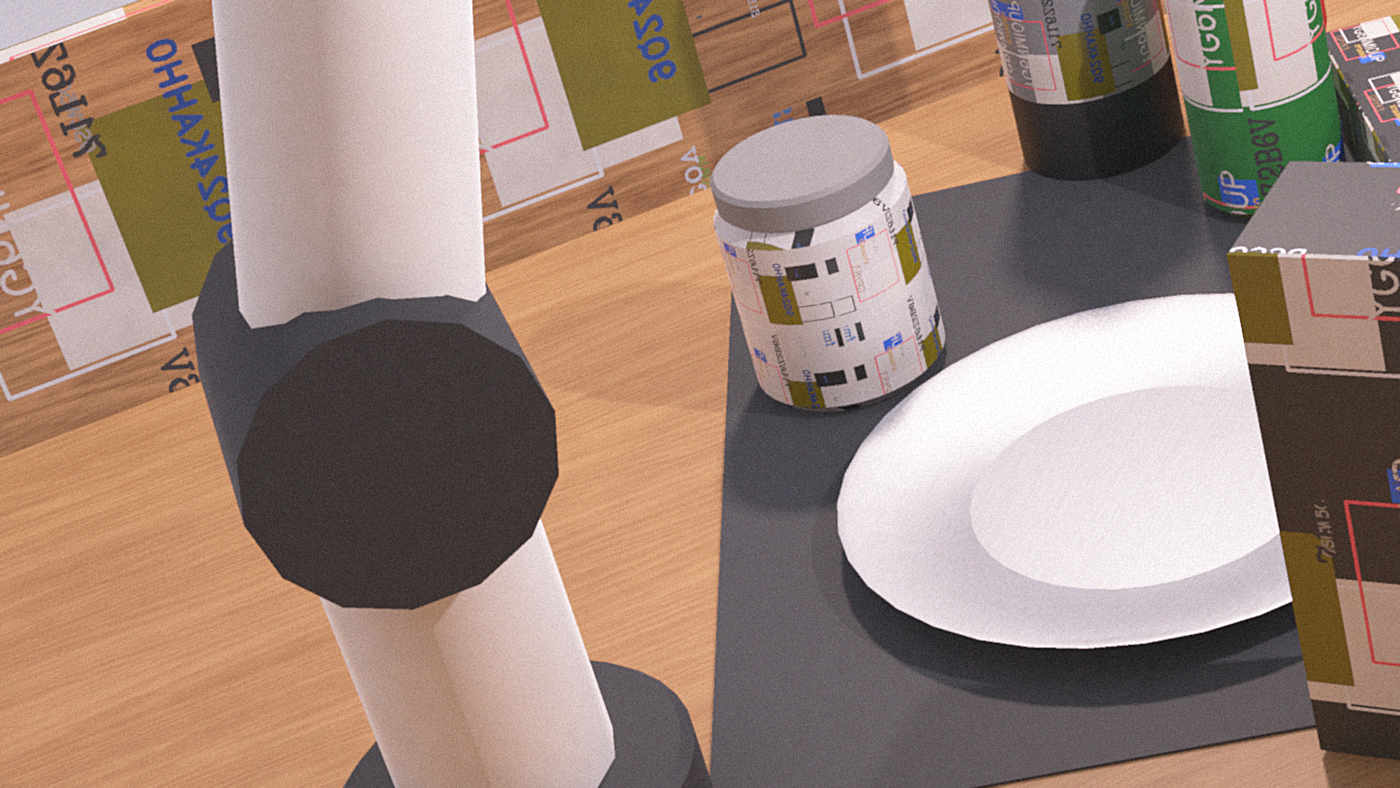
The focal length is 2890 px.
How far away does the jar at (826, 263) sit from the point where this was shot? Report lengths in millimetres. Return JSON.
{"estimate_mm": 1160}
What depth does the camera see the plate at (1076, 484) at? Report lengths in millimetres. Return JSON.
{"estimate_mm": 1105}
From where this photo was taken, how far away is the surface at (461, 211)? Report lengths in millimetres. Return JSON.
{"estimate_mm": 868}
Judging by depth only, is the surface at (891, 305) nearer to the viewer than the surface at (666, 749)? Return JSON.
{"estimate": false}
